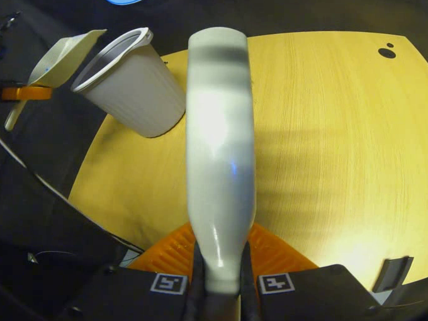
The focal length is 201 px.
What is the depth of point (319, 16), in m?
0.45
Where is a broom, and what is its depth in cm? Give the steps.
Location: (219, 151)
Opposite edges: (187, 194), (255, 193)
Size in pixels = sqrt((255 - 187)^2 + (194 - 193)^2) = 68 px
Actual size: about 3.6 cm
Depth = focal length * actual size / size in pixels = 201 * 3.6 / 68 = 10.6 cm
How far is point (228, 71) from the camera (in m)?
0.10
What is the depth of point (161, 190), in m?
0.39
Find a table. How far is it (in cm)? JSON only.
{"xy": [346, 151], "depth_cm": 28.1}
